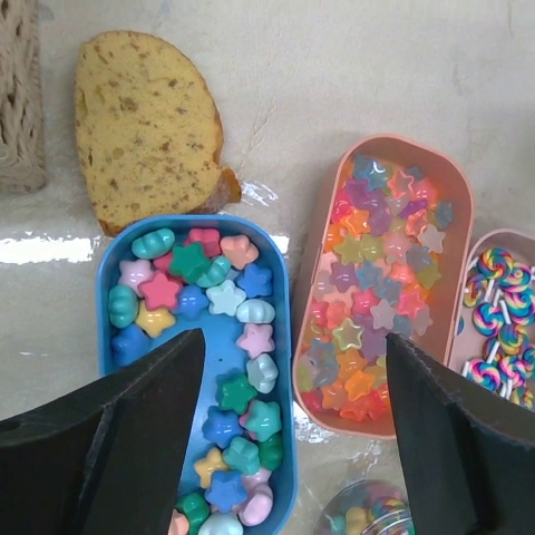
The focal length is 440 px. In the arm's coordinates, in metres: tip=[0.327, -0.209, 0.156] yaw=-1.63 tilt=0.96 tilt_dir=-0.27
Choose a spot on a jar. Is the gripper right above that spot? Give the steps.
Jar: at (371, 506)
Where the gripper would land: (243, 328)
Gap right in the picture ≈ 0.088 m
Gap up in the picture ≈ -0.120 m
Picture right, in the arm's axes = (cos(yaw), sin(yaw)) = (cos(-1.63), sin(-1.63)) = (-0.059, -0.998)
Picture up, in the arm's axes = (-sin(yaw), cos(yaw)) = (0.998, -0.059)
Move = gap right × picture right + gap up × picture up = 0.088 × (-0.059, -0.998) + (-0.120) × (0.998, -0.059) = (-0.125, -0.081) m
New position = tip + move = (0.327, -0.209) + (-0.125, -0.081) = (0.202, -0.290) m
Length of the move = √((-0.125)² + (-0.081)²) = 0.149 m
Lined up (within 0.02 m)? 0.149 ≥ 0.02, so no
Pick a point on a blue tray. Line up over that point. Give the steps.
Blue tray: at (225, 359)
Where the gripper would land: (243, 328)
Gap right in the picture ≈ -0.009 m
Gap up in the picture ≈ -0.020 m
Picture right, in the arm's axes = (cos(yaw), sin(yaw)) = (cos(-1.63), sin(-1.63)) = (-0.059, -0.998)
Picture up, in the arm's axes = (-sin(yaw), cos(yaw)) = (0.998, -0.059)
Move = gap right × picture right + gap up × picture up = -0.009 × (-0.059, -0.998) + (-0.020) × (0.998, -0.059) = (-0.019, 0.010) m
New position = tip + move = (0.327, -0.209) + (-0.019, 0.010) = (0.308, -0.199) m
Length of the move = √((-0.019)² + 0.010²) = 0.021 m
Lined up before the move (within 0.02 m)? 0.021 ≥ 0.02, so no
